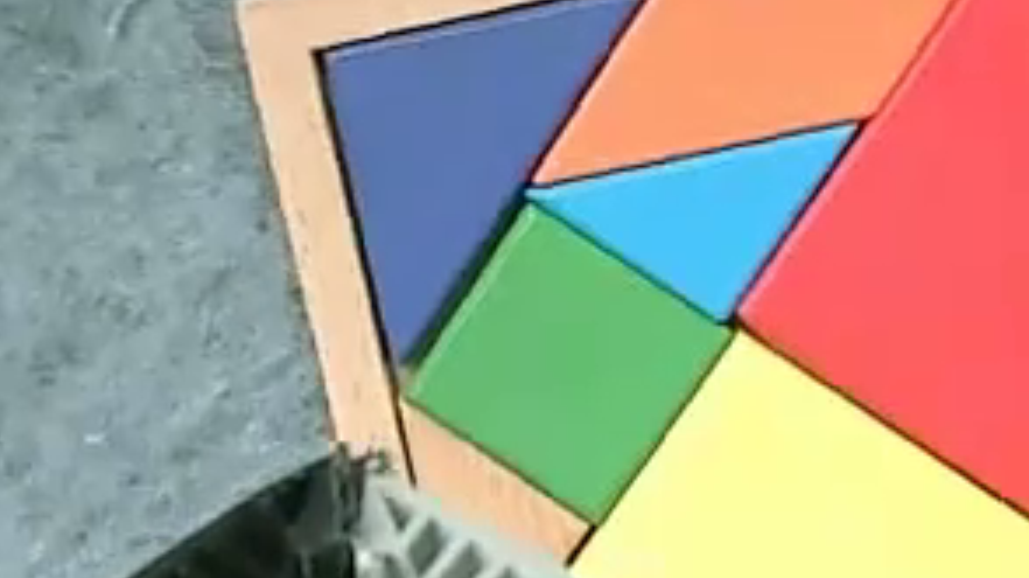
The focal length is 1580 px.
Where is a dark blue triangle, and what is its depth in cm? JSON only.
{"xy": [442, 117], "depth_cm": 22.7}
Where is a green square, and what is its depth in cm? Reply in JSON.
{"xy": [572, 359], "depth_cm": 23.1}
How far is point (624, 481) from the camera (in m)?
0.234
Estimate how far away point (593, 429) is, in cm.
23.2
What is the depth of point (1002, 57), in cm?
21.4
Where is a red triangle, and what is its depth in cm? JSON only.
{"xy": [950, 278], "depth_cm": 22.1}
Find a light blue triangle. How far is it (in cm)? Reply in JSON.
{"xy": [722, 208], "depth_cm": 22.3}
